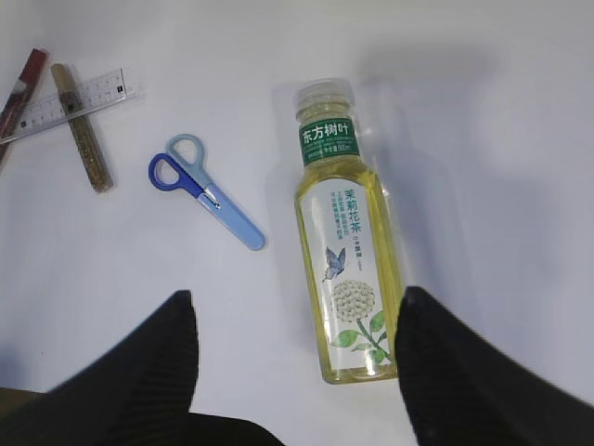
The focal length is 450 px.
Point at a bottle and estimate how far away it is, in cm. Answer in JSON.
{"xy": [355, 287], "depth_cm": 28.3}
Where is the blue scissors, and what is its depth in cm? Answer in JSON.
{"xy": [195, 180], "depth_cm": 38.0}
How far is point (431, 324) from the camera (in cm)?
9.5
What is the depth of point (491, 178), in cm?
33.2
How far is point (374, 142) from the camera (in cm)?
35.5
